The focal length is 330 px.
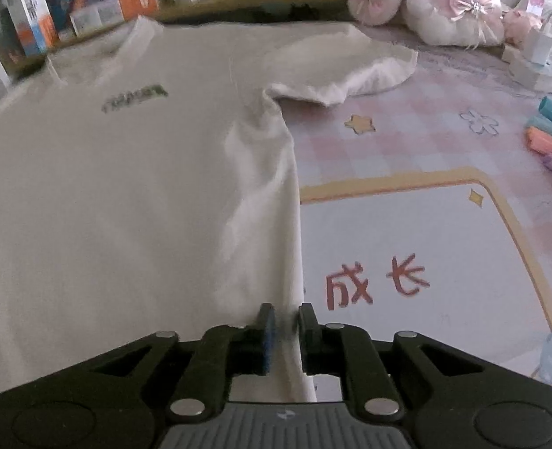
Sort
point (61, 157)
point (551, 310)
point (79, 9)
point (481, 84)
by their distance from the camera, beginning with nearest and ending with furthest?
point (551, 310), point (61, 157), point (481, 84), point (79, 9)

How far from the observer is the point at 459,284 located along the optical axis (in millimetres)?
179

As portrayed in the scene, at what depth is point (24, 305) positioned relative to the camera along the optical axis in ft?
0.60

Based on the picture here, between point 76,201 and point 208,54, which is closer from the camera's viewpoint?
point 76,201

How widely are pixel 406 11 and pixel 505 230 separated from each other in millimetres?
324

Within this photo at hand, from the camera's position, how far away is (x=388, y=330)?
16.8cm

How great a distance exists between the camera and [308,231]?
208 mm

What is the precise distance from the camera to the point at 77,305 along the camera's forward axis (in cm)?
18.4

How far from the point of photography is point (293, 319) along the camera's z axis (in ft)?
0.49

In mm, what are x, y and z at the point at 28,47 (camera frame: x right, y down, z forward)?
(-415, -298, 375)

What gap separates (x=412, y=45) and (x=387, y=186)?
0.27 metres

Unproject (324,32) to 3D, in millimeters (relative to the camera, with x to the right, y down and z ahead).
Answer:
(63, -253, 379)

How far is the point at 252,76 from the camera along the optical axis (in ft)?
1.02

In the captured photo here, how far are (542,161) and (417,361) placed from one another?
0.29m

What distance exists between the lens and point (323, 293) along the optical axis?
0.18 m

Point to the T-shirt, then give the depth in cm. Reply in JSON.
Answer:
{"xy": [109, 186], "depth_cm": 24.1}

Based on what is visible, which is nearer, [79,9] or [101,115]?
[101,115]

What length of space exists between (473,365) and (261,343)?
0.06 m
